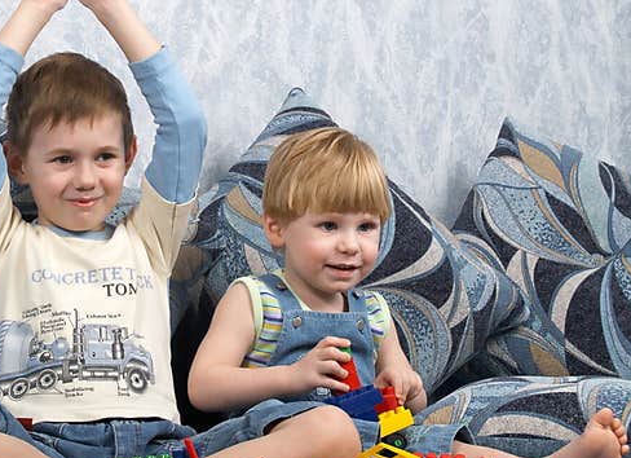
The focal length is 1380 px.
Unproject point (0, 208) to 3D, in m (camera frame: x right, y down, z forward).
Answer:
(-0.37, -0.02, 1.61)

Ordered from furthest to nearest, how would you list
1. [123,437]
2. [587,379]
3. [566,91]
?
1. [566,91]
2. [587,379]
3. [123,437]

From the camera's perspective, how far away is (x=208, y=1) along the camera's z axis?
221 centimetres

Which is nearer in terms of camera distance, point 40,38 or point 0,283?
point 0,283

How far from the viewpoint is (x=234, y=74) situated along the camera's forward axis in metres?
2.23

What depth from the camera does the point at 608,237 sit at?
7.34 feet

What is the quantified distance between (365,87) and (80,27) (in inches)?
22.0

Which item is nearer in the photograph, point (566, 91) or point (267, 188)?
point (267, 188)

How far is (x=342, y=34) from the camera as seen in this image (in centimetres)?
237

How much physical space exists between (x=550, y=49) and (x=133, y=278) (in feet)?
4.19

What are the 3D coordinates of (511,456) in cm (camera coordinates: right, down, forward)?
(23, 27, 164)

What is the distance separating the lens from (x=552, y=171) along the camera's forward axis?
2296 mm

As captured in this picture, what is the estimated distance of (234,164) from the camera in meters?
2.01

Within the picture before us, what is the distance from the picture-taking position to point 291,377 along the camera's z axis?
1.58 m

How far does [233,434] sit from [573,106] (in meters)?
1.39

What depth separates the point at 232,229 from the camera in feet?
6.15

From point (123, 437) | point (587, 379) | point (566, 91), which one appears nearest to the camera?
point (123, 437)

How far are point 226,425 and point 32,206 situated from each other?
1.35ft

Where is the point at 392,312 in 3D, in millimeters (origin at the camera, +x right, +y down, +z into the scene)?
(105, 115, 1906)

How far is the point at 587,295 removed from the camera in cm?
212

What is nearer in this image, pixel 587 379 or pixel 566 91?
pixel 587 379

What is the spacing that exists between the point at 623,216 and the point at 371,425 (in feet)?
2.79

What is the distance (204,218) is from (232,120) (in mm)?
358
